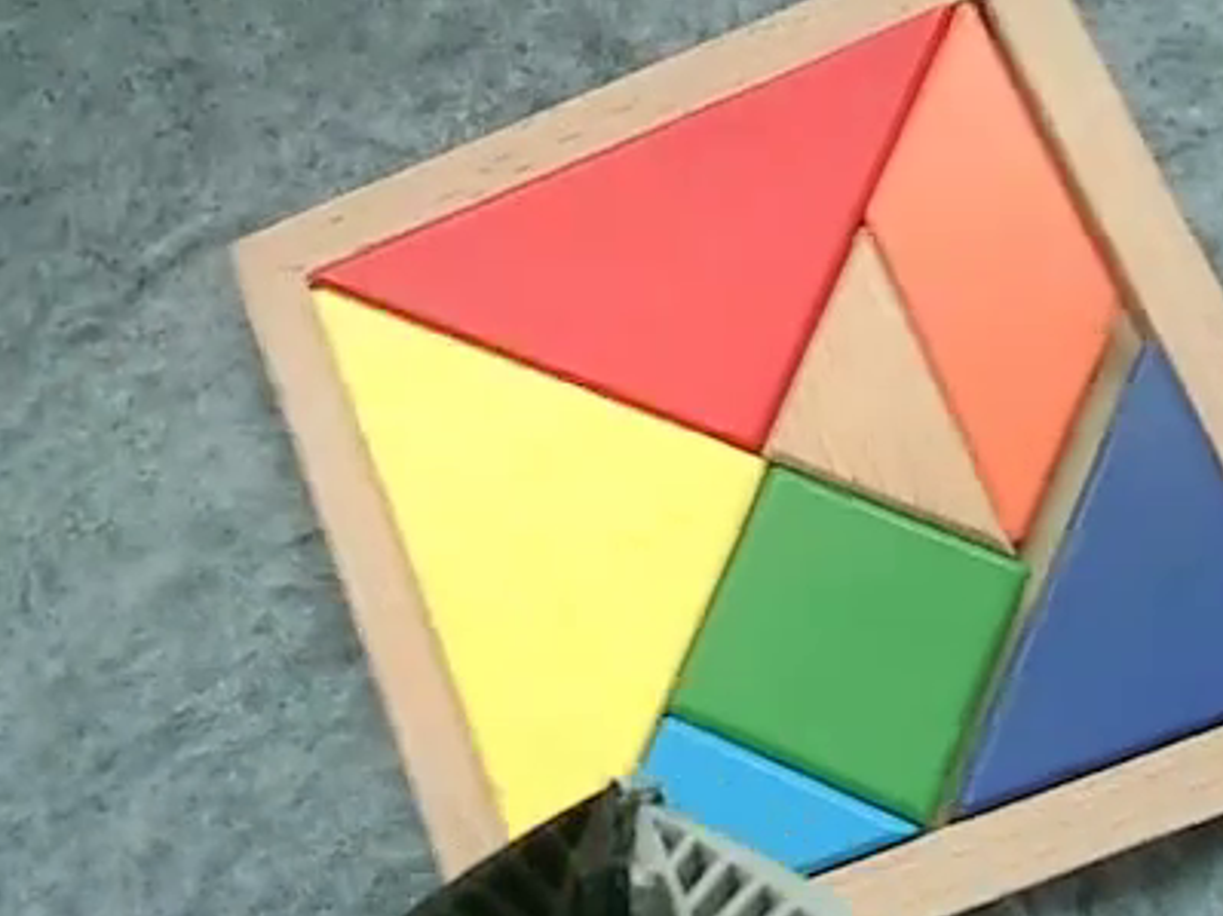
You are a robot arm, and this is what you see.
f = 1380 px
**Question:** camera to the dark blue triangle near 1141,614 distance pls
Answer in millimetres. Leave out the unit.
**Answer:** 170

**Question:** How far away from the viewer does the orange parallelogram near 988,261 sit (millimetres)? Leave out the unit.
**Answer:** 180

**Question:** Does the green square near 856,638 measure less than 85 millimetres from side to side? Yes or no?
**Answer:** Yes

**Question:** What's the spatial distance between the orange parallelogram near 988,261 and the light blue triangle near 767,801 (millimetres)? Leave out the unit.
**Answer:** 76

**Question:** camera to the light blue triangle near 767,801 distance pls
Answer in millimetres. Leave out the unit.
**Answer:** 170

